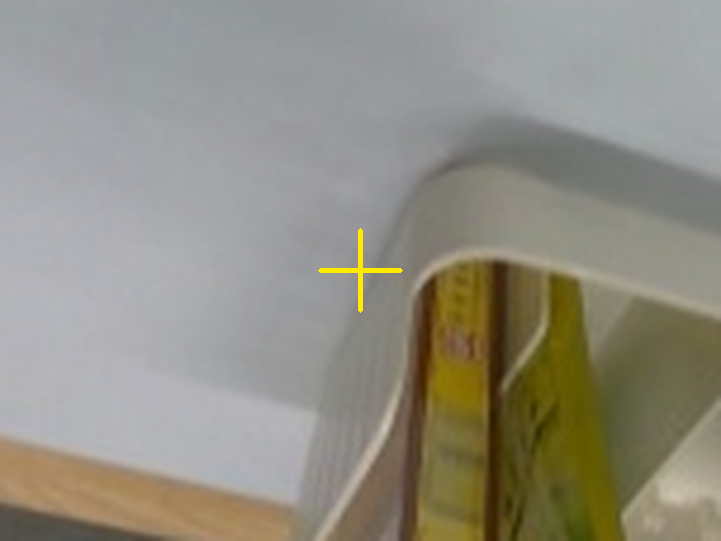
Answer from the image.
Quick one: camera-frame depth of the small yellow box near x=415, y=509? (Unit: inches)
9.1

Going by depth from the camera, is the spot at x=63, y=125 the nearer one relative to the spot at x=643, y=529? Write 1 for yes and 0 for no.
1

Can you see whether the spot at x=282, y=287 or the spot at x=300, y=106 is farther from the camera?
spot at x=282, y=287

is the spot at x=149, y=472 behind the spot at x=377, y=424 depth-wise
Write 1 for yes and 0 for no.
1

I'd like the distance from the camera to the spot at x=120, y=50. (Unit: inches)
11.0

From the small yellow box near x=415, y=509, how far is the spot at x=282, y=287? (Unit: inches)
4.8

